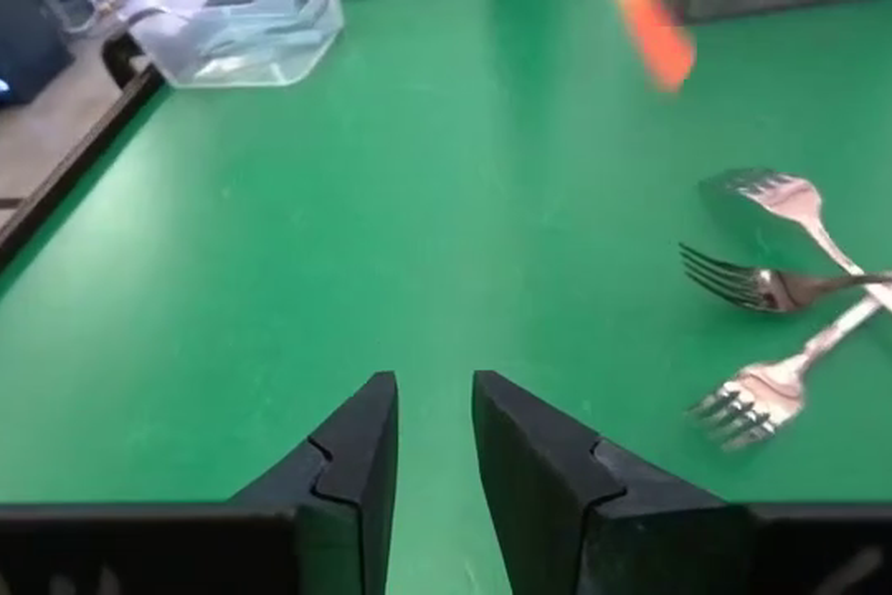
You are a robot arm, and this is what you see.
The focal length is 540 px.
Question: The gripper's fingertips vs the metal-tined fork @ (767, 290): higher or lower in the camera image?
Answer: lower

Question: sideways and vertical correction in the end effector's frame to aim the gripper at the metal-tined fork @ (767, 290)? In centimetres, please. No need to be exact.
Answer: 17 centimetres to the right; 2 centimetres down

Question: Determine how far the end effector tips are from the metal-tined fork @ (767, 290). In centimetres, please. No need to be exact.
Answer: 22 centimetres

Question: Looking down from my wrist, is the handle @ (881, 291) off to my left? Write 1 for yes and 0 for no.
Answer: 0

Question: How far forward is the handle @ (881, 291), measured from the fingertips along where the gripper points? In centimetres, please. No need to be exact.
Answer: 13 centimetres

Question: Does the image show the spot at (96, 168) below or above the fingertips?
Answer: above

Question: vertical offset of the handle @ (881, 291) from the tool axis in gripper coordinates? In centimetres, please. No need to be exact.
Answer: 2 centimetres down

